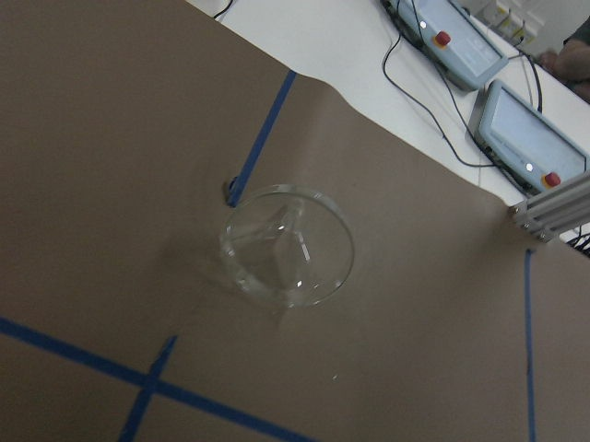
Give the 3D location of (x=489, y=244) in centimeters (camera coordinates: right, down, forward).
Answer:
(25.2, 2.7, 55.5)

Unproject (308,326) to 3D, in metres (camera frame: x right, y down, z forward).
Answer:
(0.012, 0.094, 0.392)

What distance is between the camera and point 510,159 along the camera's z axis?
2.641 ft

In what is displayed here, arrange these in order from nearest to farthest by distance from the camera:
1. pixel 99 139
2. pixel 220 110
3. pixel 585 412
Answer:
pixel 99 139
pixel 220 110
pixel 585 412

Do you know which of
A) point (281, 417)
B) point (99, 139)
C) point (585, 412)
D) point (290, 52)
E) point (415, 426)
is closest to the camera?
point (281, 417)

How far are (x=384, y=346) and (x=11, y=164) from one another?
1.186 ft

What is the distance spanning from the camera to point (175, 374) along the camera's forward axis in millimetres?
326

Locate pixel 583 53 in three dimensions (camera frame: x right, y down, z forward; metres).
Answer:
(0.888, -0.525, 1.315)

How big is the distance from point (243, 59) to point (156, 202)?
215mm

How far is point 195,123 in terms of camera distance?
0.425 meters

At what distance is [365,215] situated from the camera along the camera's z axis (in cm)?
47.8

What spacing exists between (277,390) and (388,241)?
0.678 ft

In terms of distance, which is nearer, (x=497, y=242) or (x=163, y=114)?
(x=163, y=114)

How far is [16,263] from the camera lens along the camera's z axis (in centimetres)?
30.7

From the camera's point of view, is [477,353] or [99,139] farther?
[477,353]

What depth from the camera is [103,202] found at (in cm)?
35.3

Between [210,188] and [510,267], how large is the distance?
39.9 centimetres

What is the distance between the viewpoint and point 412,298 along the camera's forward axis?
46.0 centimetres

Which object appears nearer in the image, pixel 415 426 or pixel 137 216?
pixel 137 216

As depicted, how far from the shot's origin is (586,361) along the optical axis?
550mm

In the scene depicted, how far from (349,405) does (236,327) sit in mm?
124

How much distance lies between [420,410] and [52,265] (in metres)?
0.347

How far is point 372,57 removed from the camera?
0.786m
